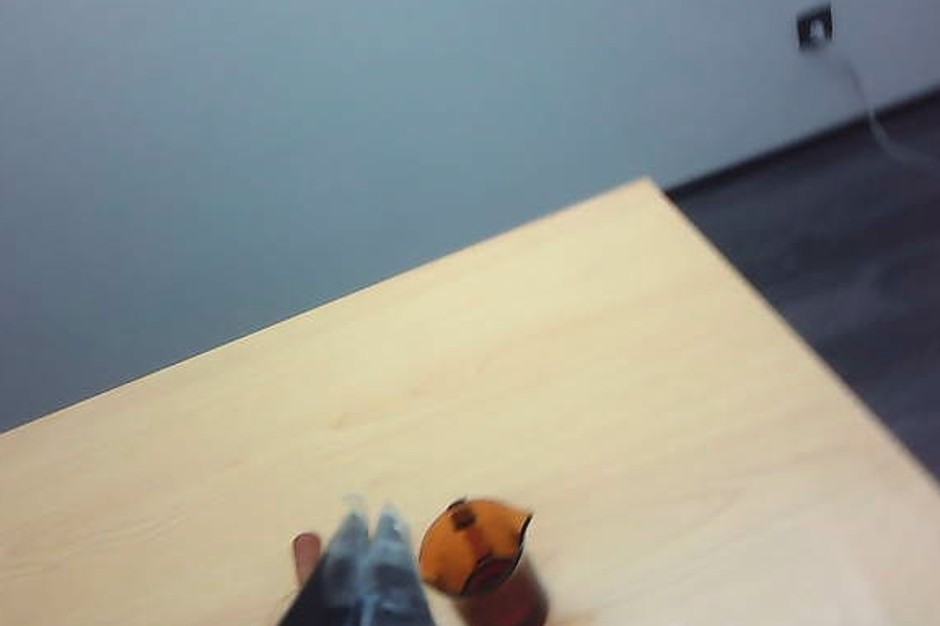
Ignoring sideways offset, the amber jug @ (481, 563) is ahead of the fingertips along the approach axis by 8.4 inches.
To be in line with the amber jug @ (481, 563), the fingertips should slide 1.1 inches to the right.
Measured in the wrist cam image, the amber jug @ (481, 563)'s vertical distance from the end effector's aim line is 12.2 inches down.
